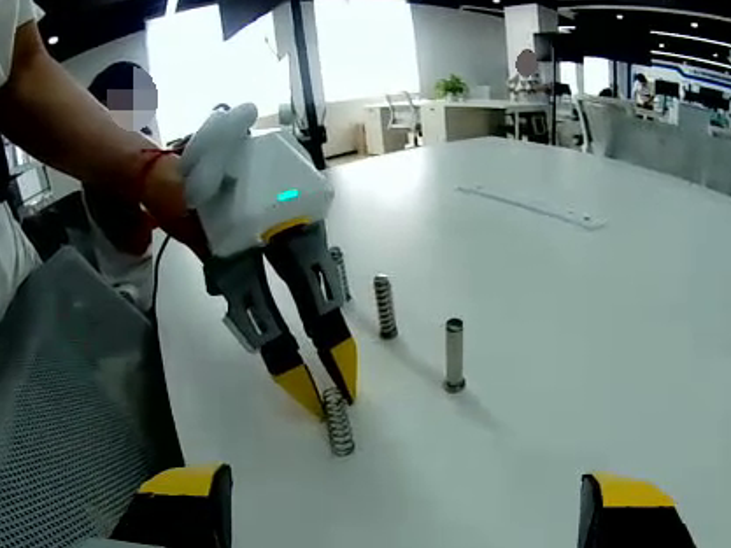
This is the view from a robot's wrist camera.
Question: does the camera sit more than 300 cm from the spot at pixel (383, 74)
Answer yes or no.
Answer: yes

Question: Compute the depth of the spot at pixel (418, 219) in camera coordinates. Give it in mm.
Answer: Looking through the camera, the spot at pixel (418, 219) is about 571 mm away.

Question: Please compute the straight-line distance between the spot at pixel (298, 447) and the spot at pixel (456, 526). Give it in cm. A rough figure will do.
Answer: From the spot at pixel (298, 447) to the spot at pixel (456, 526) it is 12 cm.

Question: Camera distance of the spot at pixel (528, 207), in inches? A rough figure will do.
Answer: The spot at pixel (528, 207) appears at a camera distance of 23 in.

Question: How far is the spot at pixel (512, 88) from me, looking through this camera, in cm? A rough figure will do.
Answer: The spot at pixel (512, 88) lies at roughly 389 cm from the camera.

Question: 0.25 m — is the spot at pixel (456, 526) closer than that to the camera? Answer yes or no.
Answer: yes

